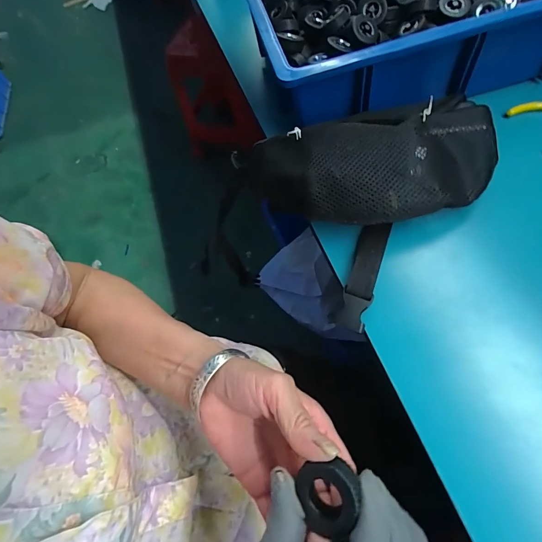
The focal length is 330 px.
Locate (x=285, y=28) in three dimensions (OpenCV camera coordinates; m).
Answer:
(0.020, -0.336, 0.416)

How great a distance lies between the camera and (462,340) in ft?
1.003

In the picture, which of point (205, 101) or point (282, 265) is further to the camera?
point (205, 101)

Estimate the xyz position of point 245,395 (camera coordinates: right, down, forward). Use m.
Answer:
(-0.017, 0.082, 0.239)

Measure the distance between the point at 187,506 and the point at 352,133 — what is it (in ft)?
1.175

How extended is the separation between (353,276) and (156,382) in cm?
20.2

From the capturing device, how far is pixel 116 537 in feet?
0.713

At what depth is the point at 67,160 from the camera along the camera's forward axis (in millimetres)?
1644

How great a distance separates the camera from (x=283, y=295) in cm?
84.8

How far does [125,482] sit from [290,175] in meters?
0.274

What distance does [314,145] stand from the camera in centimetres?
32.2

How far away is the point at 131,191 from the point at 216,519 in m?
1.412

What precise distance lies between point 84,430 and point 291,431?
0.126 metres

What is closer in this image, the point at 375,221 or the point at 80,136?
the point at 375,221

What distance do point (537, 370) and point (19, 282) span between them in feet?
1.330

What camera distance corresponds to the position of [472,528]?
0.258 meters

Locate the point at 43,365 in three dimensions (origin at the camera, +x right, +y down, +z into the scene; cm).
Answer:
(-14.1, 5.6, 21.4)

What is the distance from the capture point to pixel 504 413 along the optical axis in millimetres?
279

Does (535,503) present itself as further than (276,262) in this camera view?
No

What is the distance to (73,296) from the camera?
328mm

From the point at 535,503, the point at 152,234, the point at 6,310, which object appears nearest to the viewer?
the point at 6,310

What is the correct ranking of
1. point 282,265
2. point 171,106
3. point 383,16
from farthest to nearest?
point 171,106 → point 282,265 → point 383,16

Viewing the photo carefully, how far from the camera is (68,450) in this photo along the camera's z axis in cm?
20.1
